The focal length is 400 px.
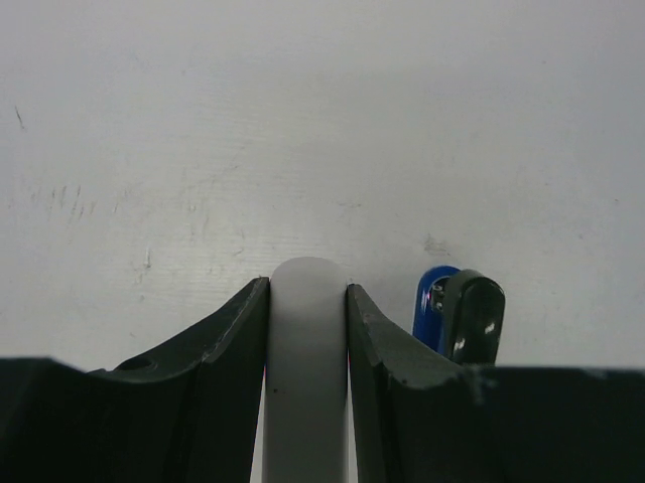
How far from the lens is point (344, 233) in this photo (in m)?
0.270

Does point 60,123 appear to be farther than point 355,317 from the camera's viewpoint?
Yes

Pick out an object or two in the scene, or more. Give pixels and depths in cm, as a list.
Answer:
- white bar [305,348]: 13.1 cm

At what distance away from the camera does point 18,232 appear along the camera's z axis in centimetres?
25.8

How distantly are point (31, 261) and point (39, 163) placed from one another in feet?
0.216

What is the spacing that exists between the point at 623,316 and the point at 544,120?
0.150 metres

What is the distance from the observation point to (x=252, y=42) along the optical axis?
0.922 ft

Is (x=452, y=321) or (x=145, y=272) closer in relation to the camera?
(x=452, y=321)

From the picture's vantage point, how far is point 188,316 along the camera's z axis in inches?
10.18

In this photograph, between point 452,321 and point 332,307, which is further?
point 452,321

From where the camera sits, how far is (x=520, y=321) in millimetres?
270

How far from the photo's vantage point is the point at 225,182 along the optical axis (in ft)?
0.884

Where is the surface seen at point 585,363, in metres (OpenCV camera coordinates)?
(0.182, 0.081, 0.270)

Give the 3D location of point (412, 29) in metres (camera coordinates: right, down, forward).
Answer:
(0.068, -0.159, 0.289)

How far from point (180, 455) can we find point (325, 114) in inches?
9.85

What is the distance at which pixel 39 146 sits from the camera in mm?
265

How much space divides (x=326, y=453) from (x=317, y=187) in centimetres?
18.3

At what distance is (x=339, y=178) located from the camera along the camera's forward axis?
274 millimetres
